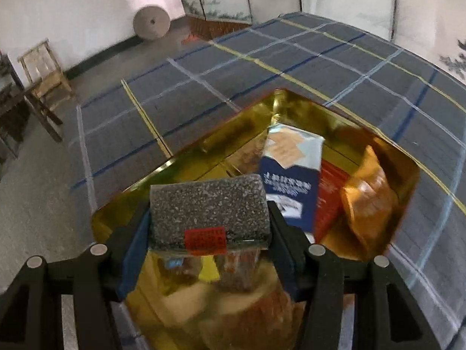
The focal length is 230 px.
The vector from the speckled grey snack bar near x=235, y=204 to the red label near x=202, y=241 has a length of 0.023 m.
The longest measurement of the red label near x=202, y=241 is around 0.018 m.
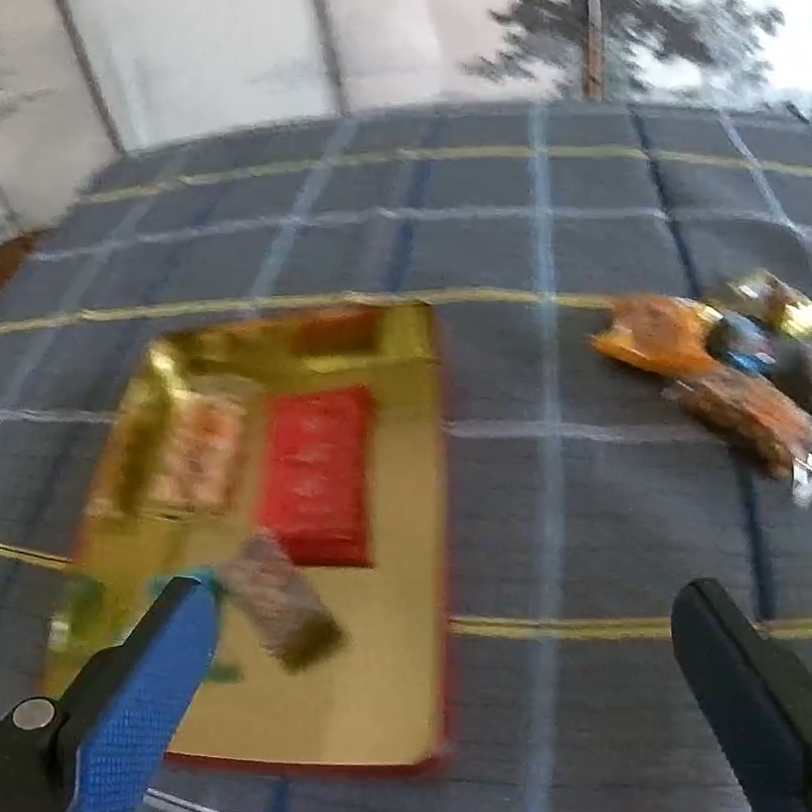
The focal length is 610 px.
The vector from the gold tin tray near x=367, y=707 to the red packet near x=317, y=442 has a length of 0.137 m.
